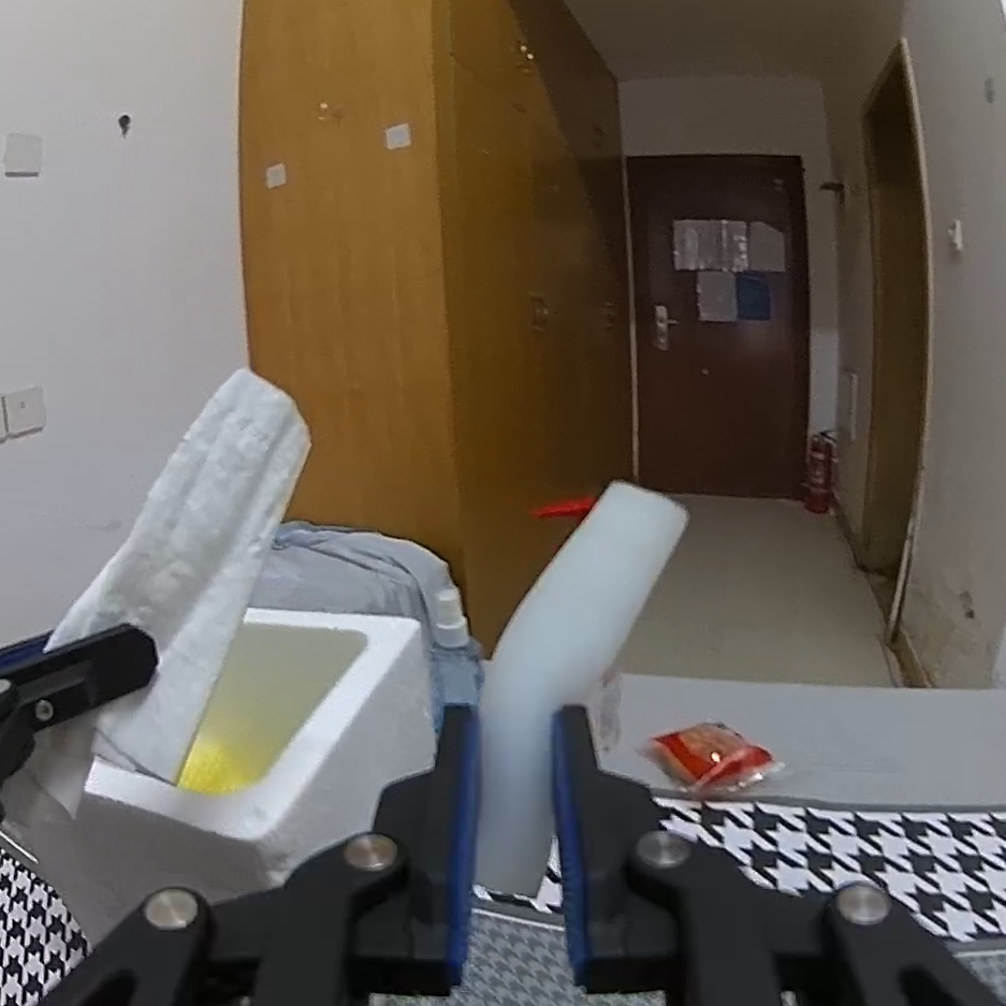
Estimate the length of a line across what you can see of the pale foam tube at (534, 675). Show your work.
Real span ≈ 2.2 cm
Edge pixels: (493, 658), (588, 697)
Span in pixels = √((588 − 493)² + (697 − 658)²) = 103 px
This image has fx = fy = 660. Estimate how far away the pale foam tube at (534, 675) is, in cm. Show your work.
Depth = focal length × real span ÷ span in pixels = 660 × 2.2 ÷ 103 = 14.1 cm
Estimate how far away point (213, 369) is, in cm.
148.9
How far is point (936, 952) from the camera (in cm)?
5.2
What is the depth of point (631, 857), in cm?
7.8
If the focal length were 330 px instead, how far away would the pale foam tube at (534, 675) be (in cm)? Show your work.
Depth = focal length × real span ÷ span in pixels = 330 × 2.2 ÷ 103 = 7.0 cm
